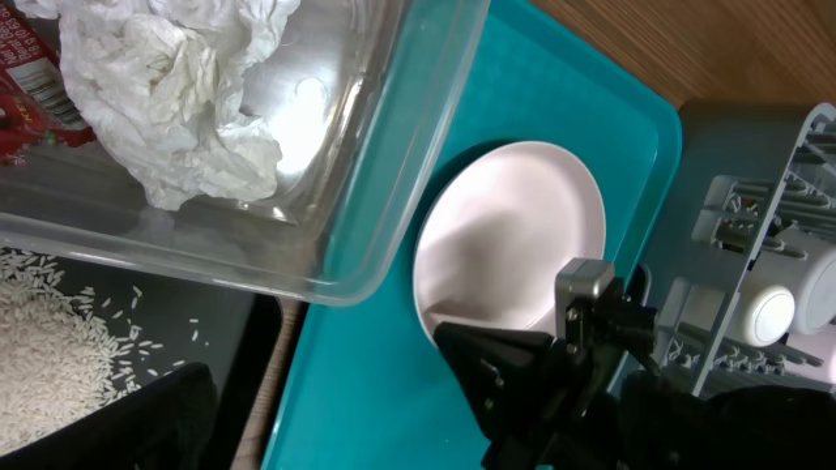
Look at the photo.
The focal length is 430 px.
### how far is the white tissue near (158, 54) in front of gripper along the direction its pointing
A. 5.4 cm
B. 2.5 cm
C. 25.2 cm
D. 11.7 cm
D. 11.7 cm

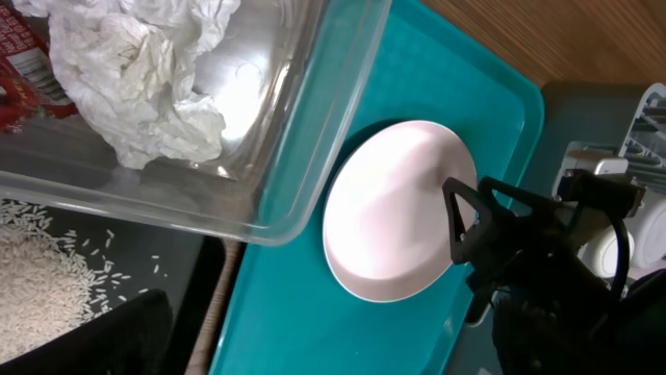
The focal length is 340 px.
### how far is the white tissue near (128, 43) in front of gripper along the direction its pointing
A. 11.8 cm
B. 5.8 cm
A. 11.8 cm

